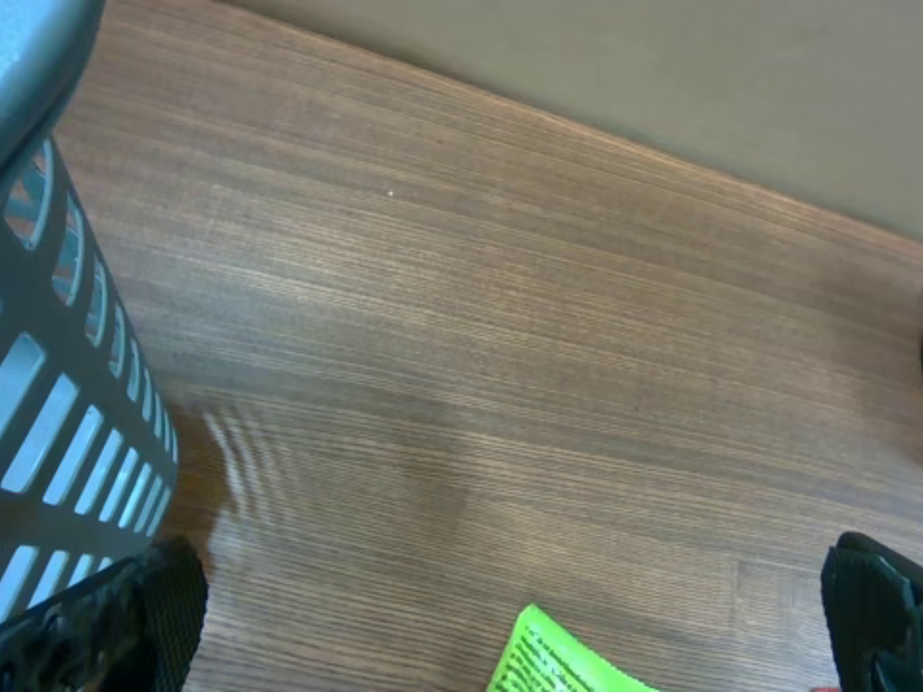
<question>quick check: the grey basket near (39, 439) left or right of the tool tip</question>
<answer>left</answer>
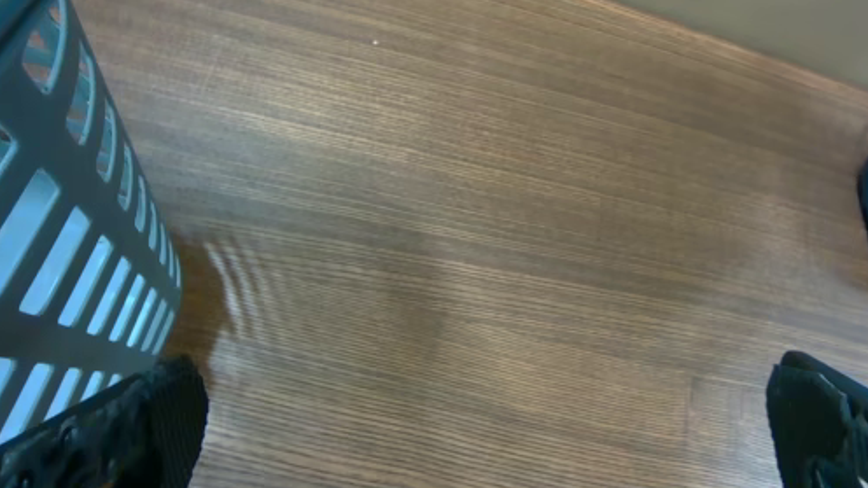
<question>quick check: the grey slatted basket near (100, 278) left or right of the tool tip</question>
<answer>left</answer>
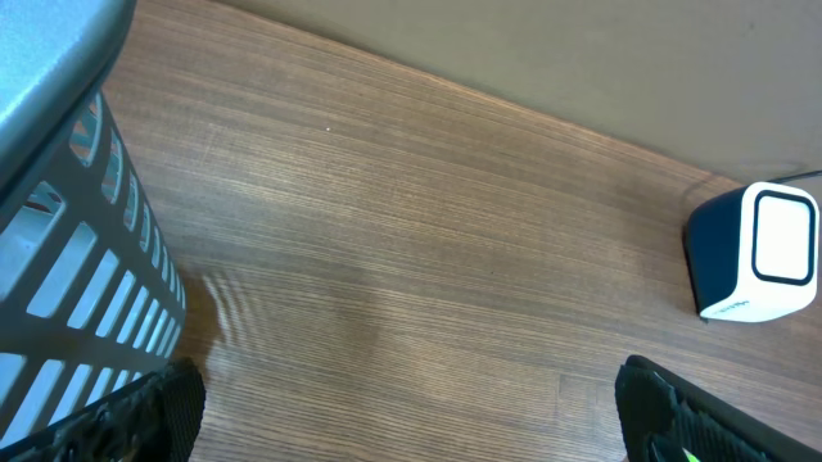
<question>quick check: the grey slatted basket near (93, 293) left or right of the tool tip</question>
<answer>left</answer>
